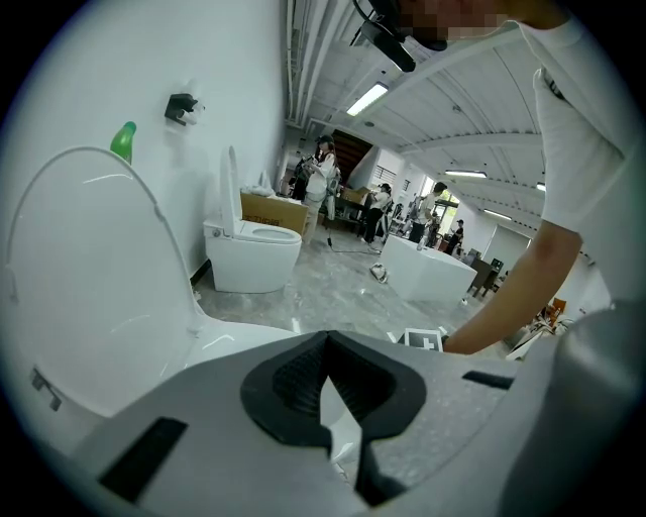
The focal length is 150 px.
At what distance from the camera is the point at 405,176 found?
12.825ft

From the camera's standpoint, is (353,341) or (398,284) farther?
(398,284)

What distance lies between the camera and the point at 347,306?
50.79 inches

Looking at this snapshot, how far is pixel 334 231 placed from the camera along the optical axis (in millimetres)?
3782

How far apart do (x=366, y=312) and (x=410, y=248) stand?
3.182 ft

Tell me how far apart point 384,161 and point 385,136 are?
75.0cm

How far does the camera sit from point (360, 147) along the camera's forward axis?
396.6 centimetres

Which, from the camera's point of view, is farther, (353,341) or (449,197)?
(449,197)

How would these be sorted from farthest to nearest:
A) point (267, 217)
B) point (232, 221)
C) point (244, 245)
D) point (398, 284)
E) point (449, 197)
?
point (449, 197)
point (398, 284)
point (267, 217)
point (244, 245)
point (232, 221)

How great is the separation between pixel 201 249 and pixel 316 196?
161.4 cm

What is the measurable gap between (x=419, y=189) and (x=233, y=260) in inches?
216.18

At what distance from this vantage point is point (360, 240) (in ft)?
12.149

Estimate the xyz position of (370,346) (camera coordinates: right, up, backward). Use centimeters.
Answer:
(2.9, -5.4, -8.2)

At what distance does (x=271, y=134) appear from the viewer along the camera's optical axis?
2.323 m

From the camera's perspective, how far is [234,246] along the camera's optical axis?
87.3cm

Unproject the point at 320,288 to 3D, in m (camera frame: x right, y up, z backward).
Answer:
(-0.029, -0.293, -1.432)

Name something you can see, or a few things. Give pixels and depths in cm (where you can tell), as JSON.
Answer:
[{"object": "lid", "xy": [81, 272]}, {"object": "bathtub", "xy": [429, 272], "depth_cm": 154.5}]

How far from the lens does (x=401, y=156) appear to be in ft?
11.928
